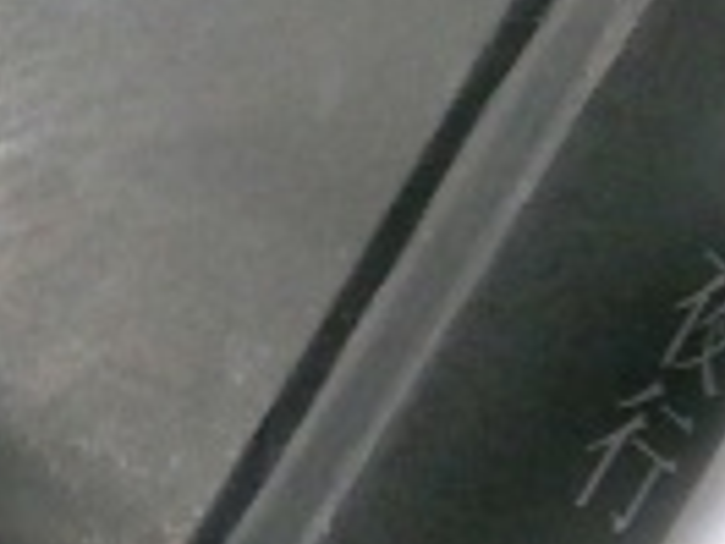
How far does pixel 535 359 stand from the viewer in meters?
0.07

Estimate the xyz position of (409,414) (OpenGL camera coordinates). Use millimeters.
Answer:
(2, -8, -70)

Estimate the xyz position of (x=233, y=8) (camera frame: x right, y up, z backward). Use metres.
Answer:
(-0.008, 0.016, -0.074)

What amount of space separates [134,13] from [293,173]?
15 mm

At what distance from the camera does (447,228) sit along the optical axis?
0.07 m

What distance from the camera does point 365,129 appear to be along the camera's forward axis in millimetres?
72

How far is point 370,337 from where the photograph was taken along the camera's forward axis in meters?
0.07

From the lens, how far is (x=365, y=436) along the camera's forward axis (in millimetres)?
70

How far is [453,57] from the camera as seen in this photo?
0.07 meters

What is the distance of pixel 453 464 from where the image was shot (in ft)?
0.24

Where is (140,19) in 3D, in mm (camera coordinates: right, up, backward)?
(-14, 16, -75)

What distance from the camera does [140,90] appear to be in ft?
0.25

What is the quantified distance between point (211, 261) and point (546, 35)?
24 mm

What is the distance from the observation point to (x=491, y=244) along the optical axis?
0.07 m

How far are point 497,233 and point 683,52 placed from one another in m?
0.01
